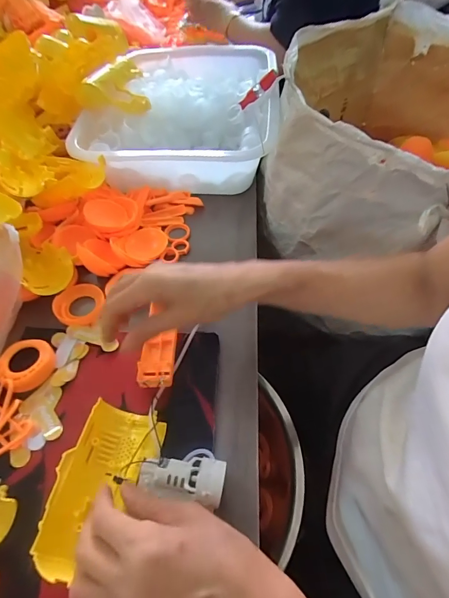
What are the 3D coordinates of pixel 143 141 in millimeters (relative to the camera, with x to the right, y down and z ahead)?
(-124, -243, 551)

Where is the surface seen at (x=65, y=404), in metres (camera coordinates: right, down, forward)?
(-0.160, 0.106, 0.361)

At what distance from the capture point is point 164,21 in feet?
3.399

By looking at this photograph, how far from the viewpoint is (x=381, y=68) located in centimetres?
62.3

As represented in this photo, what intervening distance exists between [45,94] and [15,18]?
0.332 metres

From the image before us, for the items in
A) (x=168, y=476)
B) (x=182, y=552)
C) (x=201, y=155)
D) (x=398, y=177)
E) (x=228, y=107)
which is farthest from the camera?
(x=228, y=107)

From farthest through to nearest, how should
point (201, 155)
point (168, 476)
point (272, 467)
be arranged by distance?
point (272, 467)
point (201, 155)
point (168, 476)

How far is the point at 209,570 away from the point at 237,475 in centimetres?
11.1

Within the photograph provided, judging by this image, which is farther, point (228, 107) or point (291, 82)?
point (228, 107)

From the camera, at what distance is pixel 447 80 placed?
59.4 centimetres

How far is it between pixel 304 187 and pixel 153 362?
10.93 inches

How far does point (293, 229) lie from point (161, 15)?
3.266 ft

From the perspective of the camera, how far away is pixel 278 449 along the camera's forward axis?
0.544 meters

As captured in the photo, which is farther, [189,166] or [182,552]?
[189,166]

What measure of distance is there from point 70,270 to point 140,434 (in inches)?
8.54

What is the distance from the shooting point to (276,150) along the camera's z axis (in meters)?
0.450

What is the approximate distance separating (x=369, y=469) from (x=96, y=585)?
0.773ft

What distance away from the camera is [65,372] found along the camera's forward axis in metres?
0.373

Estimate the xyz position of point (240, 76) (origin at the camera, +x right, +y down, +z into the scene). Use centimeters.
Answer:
(3.0, -40.6, 65.4)

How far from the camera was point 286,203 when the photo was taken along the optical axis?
0.468 m

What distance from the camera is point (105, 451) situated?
1.050 feet

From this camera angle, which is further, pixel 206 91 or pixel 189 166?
pixel 206 91

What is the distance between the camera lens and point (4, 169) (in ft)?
1.474
